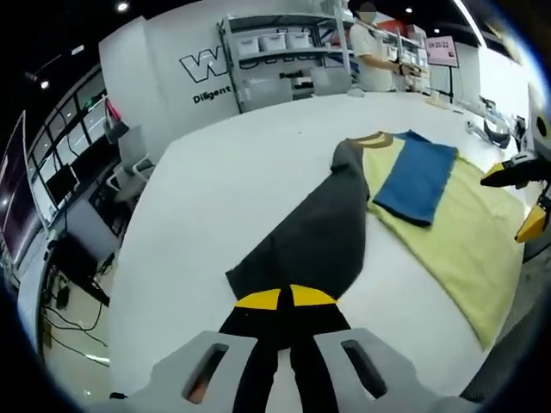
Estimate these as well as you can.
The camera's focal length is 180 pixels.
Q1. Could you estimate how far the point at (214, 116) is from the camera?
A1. Around 2.25 m.

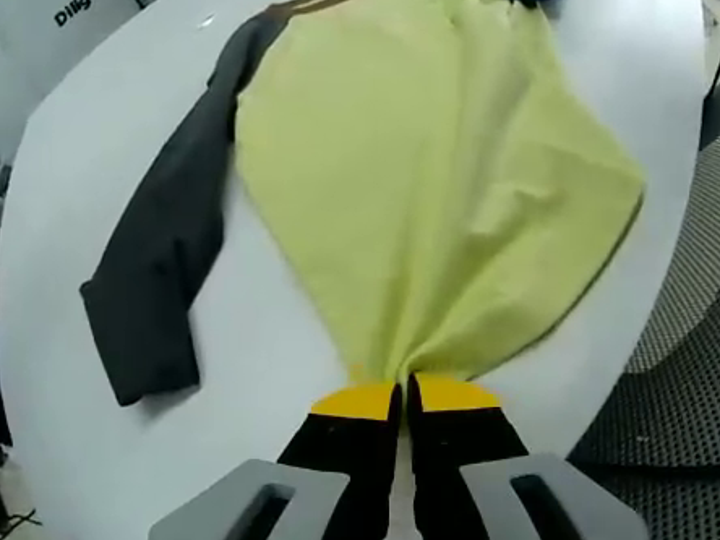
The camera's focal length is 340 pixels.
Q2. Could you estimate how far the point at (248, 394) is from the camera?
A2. Around 0.15 m.

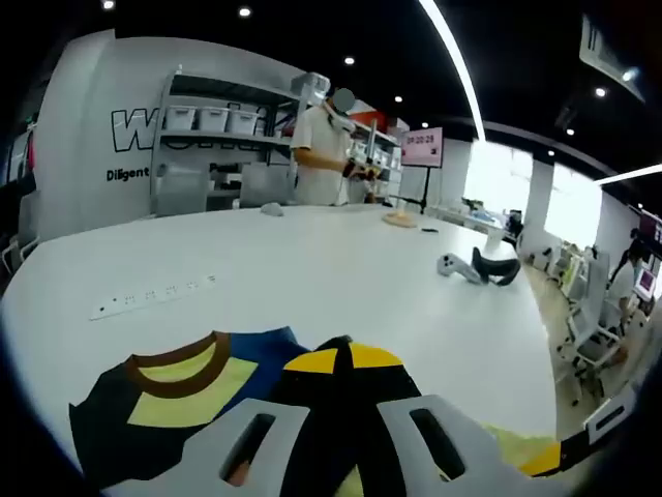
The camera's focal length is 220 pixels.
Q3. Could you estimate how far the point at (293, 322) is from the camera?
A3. Around 0.29 m.

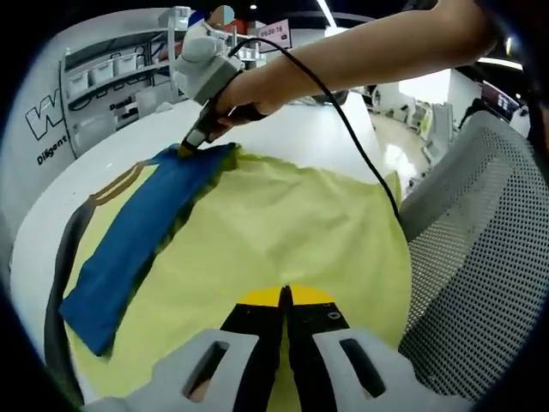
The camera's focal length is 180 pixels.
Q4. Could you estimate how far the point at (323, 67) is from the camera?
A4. Around 0.13 m.

